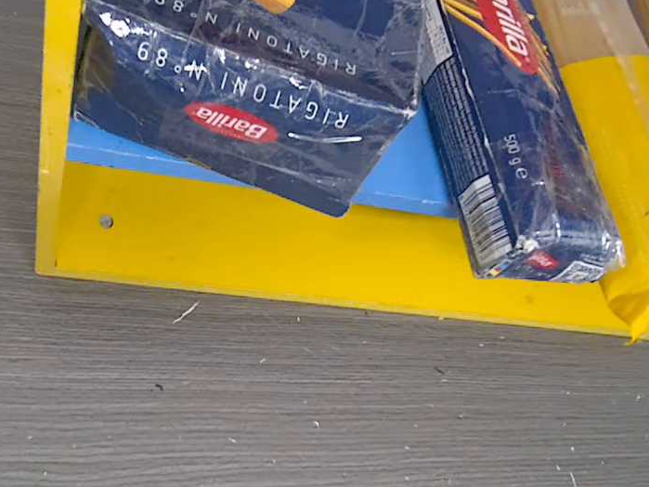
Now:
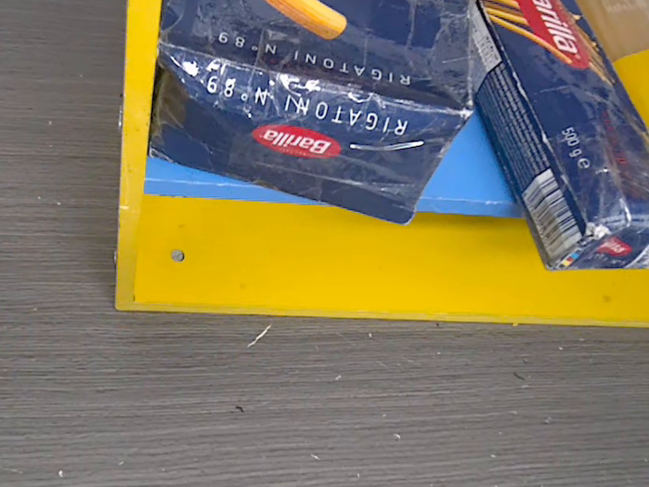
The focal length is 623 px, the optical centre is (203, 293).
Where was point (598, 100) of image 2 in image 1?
[542, 108]
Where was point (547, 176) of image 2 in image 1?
[484, 181]
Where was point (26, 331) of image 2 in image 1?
out of view
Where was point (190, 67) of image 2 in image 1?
[120, 28]
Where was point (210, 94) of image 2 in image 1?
[140, 61]
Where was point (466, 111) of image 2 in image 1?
[410, 111]
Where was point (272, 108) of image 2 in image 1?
[207, 84]
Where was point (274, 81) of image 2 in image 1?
[211, 55]
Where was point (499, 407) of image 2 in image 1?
[417, 400]
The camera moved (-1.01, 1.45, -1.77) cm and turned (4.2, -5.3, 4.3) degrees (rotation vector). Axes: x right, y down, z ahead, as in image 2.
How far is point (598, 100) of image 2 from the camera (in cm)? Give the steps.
Same point in image 1: (542, 108)
Lens distortion: small, but non-square pixels can throw off triangulation
Estimated depth ≈ 32.0 cm
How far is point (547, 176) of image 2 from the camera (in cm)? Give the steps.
Same point in image 1: (484, 181)
Lens distortion: small, but non-square pixels can throw off triangulation
Estimated depth ≈ 31.6 cm
